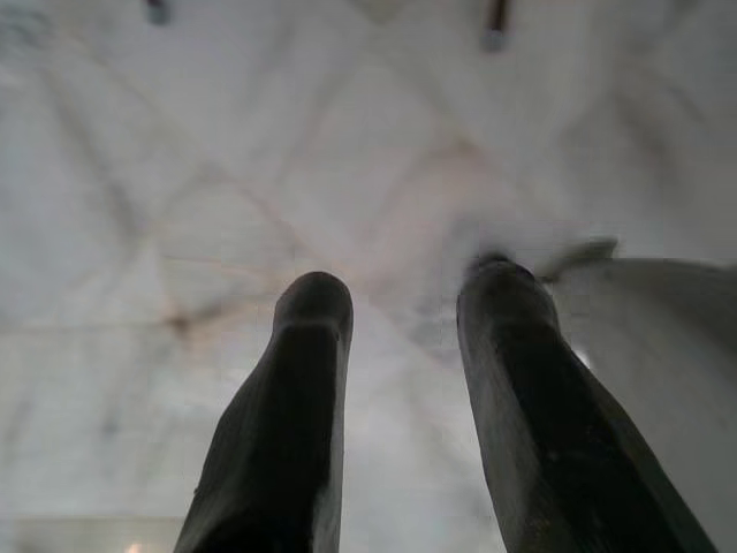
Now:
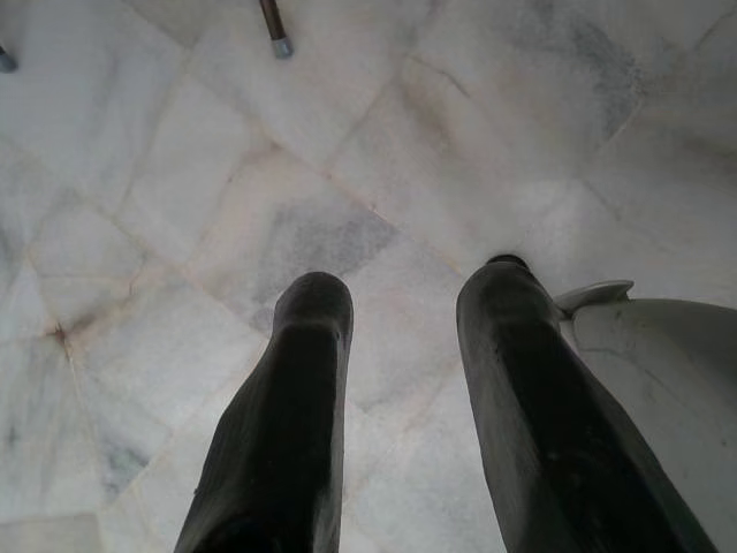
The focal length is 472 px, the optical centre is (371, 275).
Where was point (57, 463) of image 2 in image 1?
[159, 461]
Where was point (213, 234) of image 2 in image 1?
[379, 234]
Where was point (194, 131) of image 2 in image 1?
[372, 118]
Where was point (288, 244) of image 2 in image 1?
[465, 256]
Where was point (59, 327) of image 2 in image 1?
[180, 316]
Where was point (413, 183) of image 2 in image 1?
[619, 206]
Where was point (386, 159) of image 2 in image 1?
[592, 176]
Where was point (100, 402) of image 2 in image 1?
[219, 402]
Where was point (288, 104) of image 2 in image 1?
[488, 101]
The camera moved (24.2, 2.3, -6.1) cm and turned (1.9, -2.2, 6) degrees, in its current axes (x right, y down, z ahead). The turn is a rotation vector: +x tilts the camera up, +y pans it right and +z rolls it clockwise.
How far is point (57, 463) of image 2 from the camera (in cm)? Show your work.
Same point in image 1: (159, 461)
Lens distortion: small
Without the rotation = (159, 461) rotated by (-1.9, 2.2, -6) degrees = (199, 497)
Disparity in x = 199 - 57 = 142 px
Pixels from centre = 199 - 371 = -172 px
Depth = (focal length * move right - pixels from centre * move ahead) / disparity = (472 * 24.2 - (-172) * (-6.1)) / 142 = (11422.4 - 1049.2) / 142 = 10373.2 / 142 = 73.1 cm
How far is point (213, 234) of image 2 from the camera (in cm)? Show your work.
Same point in image 1: (379, 234)
Lens distortion: small
Without the rotation = (379, 234) rotated by (-1.9, 2.2, -6) degrees = (394, 248)
Disparity in x = 394 - 213 = 181 px
Pixels from centre = 394 - 371 = 23 px
Depth = (focal length * move right - pixels from centre * move ahead) / disparity = (472 * 24.2 - 23 * (-6.1)) / 181 = (11422.4 - (-140.3)) / 181 = 11562.7 / 181 = 63.9 cm
